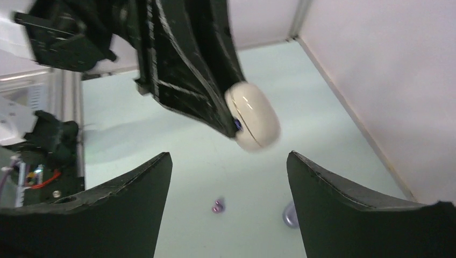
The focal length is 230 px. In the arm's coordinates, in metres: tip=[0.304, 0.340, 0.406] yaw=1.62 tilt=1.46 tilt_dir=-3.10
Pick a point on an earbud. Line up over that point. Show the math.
Earbud: at (252, 111)
Going straight down, the gripper lands at: (213, 240)
Gap right in the picture ≈ 0.017 m
Gap up in the picture ≈ 0.034 m
Picture right, in the arm's axes = (cos(yaw), sin(yaw)) = (cos(1.62), sin(1.62)) = (-0.049, 0.999)
Picture up, in the arm's axes = (-sin(yaw), cos(yaw)) = (-0.999, -0.049)
Move = gap right · picture right + gap up · picture up = 0.017 · (-0.049, 0.999) + 0.034 · (-0.999, -0.049) = (-0.035, 0.015) m
New position = tip + move = (0.304, 0.340) + (-0.035, 0.015) = (0.269, 0.355) m
Distance to move = √((-0.035)² + 0.015²) = 0.038 m
Lined up before moving (within 0.02 m)? 0.038 ≥ 0.02, so no
